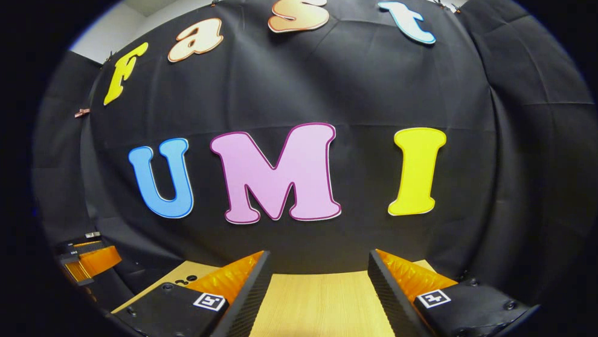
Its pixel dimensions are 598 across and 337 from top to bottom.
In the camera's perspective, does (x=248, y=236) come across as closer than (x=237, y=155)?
No

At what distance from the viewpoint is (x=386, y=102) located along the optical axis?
0.472 metres

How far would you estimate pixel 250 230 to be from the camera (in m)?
0.570

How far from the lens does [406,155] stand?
0.486 m

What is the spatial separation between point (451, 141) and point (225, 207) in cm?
75.2

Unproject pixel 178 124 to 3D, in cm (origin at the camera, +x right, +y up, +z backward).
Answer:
(-38.3, 15.3, -50.7)

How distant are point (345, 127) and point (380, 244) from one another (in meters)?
0.438

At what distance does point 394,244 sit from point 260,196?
18.68 inches

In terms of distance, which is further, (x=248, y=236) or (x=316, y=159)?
(x=248, y=236)

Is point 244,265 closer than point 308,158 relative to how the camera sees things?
Yes

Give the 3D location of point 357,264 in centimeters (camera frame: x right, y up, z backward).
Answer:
(19.8, -38.7, -58.0)

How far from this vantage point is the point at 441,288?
60mm

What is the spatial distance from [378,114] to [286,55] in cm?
33.0

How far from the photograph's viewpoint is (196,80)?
18.78 inches

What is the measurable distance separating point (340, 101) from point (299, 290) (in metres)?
0.706

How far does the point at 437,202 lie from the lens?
1.648 feet

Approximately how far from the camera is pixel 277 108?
496 millimetres

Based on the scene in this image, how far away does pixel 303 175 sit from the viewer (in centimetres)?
51.8

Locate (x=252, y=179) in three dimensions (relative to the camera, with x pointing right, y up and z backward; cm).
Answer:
(-13.1, -3.6, -52.7)

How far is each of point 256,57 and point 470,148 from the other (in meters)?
0.776

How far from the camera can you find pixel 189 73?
46.7cm
